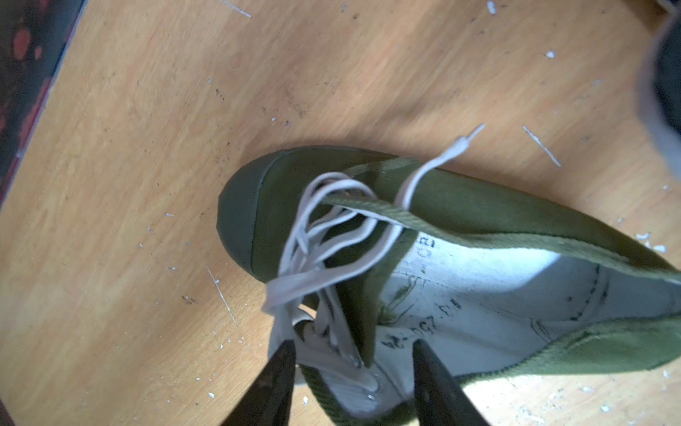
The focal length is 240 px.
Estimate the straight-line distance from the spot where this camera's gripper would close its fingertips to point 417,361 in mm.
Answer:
27

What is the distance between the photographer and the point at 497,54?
5.73 inches

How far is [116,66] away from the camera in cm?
22.0

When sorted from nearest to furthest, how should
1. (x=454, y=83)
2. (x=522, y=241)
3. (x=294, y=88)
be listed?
(x=522, y=241) < (x=454, y=83) < (x=294, y=88)

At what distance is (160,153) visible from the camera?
8.56 inches

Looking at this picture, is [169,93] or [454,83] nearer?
[454,83]

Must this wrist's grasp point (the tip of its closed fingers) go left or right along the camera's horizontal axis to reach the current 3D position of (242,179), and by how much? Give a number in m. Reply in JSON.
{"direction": "left", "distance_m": 0.075}

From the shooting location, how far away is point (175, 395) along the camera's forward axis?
24.4 centimetres

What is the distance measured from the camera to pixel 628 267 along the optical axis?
3.65 inches

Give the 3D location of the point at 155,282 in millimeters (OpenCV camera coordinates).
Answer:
(-190, 62, 235)

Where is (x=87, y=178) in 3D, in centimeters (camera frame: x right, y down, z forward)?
(-26.7, -3.5, 24.4)

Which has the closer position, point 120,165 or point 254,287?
point 254,287

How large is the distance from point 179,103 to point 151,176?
2.76 inches

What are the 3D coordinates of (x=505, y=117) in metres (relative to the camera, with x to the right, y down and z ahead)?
(0.098, -0.056, 0.148)

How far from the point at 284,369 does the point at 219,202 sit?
0.454 feet

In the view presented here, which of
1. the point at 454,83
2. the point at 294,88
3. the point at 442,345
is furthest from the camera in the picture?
the point at 294,88

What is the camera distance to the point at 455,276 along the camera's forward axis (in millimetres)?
149

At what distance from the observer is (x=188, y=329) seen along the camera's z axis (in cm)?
23.0

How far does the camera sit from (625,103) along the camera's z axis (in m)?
0.133

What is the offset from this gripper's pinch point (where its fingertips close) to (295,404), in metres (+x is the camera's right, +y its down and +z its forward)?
(-0.045, 0.105, 0.113)

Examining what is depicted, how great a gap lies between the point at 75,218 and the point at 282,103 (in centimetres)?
26.6

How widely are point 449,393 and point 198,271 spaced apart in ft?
0.742

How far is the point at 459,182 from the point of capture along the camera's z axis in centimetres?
12.1

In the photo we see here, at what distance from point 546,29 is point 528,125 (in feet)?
0.166

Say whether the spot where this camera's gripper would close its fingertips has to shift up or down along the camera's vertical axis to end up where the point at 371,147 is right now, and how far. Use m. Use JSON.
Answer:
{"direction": "up", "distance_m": 0.095}

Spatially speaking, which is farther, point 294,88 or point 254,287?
point 254,287
